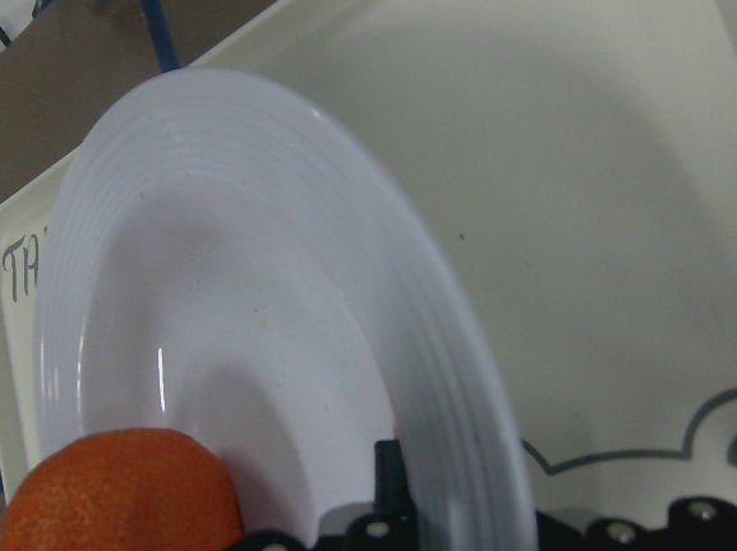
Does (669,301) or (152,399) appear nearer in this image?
(669,301)

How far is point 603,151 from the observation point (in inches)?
6.11

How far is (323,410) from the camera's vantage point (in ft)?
0.58

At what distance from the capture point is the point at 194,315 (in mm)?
206

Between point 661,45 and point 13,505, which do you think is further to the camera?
point 13,505

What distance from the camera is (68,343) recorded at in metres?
0.23

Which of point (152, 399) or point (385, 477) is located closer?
point (385, 477)

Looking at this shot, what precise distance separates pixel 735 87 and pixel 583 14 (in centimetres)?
4.3

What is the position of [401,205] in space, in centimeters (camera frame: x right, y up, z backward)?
(0.7, 1.4, -11.9)

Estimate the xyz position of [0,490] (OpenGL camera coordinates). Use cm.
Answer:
(-21.6, -12.6, -35.0)

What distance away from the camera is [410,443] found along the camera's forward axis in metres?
0.12

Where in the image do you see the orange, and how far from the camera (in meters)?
(114, 501), 0.162 meters

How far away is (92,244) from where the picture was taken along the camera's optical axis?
21.0 centimetres

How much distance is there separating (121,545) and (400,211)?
0.12m

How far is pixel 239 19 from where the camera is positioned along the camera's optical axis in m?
0.23

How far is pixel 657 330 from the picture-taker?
149 millimetres

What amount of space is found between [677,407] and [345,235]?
94 mm

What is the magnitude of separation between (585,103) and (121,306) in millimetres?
170
